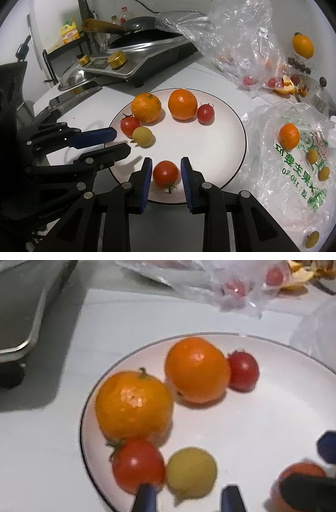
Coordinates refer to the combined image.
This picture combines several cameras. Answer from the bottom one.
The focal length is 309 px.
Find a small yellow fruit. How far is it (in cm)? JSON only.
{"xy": [190, 472], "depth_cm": 14.6}
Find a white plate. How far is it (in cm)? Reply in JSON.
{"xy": [288, 415], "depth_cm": 20.9}
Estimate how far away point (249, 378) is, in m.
0.213
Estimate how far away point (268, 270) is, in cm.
35.7
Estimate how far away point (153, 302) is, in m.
0.353
